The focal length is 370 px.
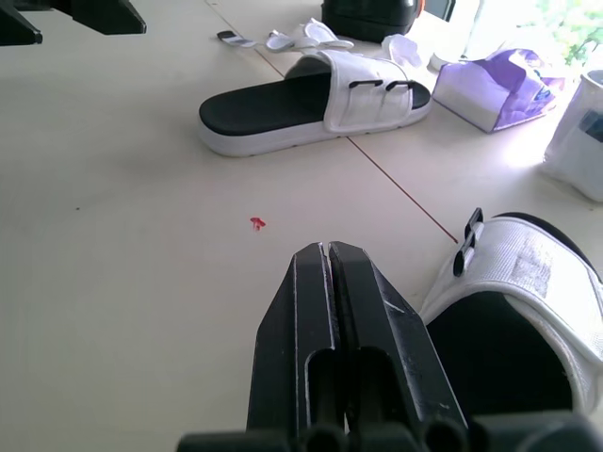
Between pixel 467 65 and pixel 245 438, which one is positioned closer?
pixel 245 438

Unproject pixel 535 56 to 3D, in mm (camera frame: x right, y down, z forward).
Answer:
(262, -192, 406)

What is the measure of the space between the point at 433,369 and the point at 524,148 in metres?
0.440

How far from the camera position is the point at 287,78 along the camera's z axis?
0.408m

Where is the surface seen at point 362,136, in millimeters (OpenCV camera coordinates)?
(65, -98, 394)

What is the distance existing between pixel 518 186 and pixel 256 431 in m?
0.389

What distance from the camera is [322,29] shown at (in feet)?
1.599

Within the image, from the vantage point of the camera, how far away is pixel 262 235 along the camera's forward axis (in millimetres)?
289

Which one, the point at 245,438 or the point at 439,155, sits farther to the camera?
the point at 439,155

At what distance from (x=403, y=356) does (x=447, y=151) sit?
0.376 meters

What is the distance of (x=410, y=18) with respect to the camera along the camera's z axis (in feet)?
1.897

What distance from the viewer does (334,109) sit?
1.150 feet

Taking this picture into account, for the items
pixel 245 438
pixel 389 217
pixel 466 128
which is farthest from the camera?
pixel 466 128

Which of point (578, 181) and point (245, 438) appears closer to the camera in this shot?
point (245, 438)

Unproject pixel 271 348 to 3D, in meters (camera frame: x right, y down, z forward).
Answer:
(-0.005, 0.021, 0.063)

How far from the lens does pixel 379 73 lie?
14.14 inches

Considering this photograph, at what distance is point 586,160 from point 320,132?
25.4 centimetres

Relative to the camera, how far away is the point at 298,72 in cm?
40.6

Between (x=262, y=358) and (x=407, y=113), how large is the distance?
15.30 inches

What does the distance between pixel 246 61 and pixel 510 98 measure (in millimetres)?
328

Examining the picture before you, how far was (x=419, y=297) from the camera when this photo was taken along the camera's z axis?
0.832 feet

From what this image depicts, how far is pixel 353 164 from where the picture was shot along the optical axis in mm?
359

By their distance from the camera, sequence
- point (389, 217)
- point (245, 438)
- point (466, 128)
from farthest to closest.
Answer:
1. point (466, 128)
2. point (389, 217)
3. point (245, 438)
